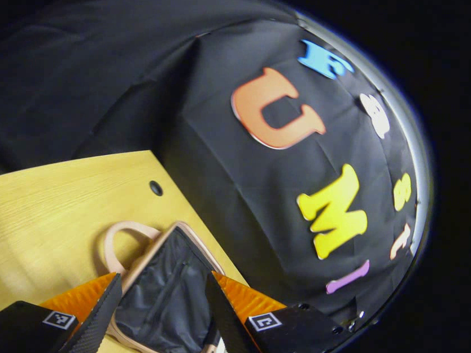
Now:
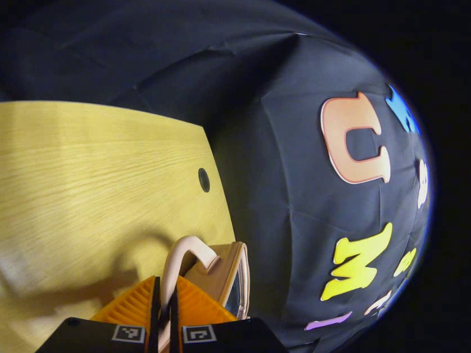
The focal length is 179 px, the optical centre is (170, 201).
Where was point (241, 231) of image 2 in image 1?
[207, 219]
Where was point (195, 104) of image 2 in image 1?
[138, 133]
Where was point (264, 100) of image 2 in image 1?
[184, 113]
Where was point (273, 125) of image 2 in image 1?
[197, 130]
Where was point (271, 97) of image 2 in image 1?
[188, 110]
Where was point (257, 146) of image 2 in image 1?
[191, 149]
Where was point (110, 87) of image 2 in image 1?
[76, 137]
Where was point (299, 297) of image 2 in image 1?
[293, 262]
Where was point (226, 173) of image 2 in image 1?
[178, 178]
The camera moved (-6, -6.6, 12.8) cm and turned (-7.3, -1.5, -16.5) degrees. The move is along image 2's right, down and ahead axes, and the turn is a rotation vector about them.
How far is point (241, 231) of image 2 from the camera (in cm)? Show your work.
In image 1: (207, 219)
Lens distortion: too large to triangulate
Depth by eye ~ 44.0 cm
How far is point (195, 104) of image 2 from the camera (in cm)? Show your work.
In image 1: (138, 133)
Lens distortion: too large to triangulate
Depth by eye ~ 34.5 cm
